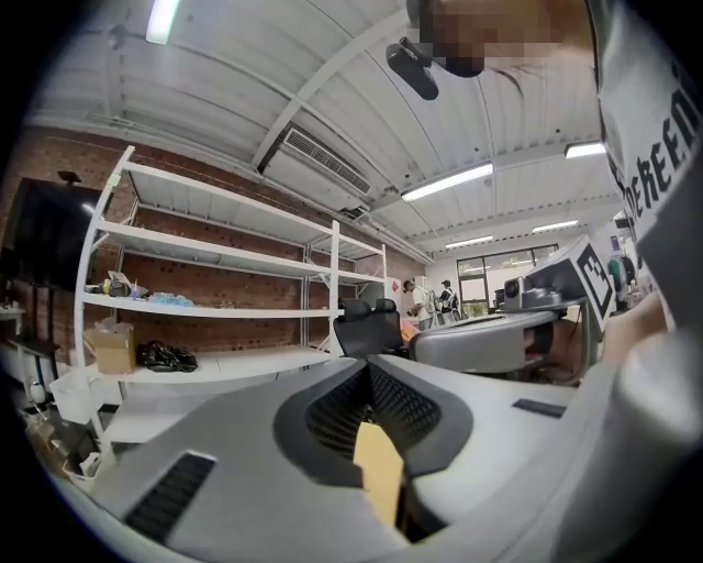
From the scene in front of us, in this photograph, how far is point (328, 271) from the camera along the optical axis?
5.054ft

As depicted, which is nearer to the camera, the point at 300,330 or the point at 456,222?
the point at 300,330

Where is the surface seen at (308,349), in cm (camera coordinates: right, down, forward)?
(-50.7, 69.9, 161.3)

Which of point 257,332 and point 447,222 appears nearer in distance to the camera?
point 257,332

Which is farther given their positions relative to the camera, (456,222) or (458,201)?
(456,222)

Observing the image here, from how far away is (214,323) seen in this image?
1176 mm

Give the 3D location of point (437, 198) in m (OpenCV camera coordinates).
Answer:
(1.297, -1.342, 2.377)

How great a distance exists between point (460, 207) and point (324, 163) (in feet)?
7.891

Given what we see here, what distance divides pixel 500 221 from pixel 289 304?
396.4 centimetres

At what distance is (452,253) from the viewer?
4522 mm

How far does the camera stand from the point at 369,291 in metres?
2.347

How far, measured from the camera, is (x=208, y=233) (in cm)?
118.7

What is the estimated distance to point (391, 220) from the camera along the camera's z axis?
316.5cm

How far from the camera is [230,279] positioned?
4.356 ft

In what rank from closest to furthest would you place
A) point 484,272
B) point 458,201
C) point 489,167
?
1. point 489,167
2. point 458,201
3. point 484,272

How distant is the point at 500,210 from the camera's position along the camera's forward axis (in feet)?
7.944

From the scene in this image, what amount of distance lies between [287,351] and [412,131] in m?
2.503

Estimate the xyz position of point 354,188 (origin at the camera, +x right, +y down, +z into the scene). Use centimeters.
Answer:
(-3.8, -117.6, 194.6)

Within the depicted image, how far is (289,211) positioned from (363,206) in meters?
1.077

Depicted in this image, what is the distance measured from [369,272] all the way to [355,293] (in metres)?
0.534

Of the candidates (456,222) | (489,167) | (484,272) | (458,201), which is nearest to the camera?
(489,167)

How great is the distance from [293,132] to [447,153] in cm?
163.5

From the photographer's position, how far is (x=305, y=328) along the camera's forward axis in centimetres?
182.3
